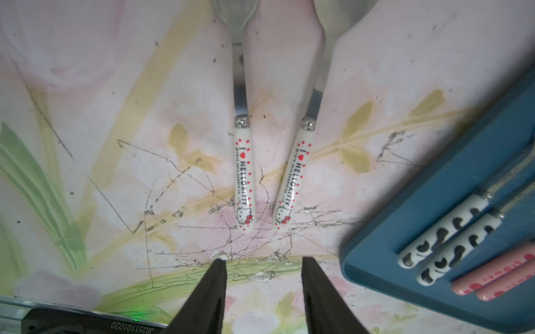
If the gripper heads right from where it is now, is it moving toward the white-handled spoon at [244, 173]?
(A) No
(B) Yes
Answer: (A)
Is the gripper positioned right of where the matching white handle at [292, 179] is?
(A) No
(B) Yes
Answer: (A)
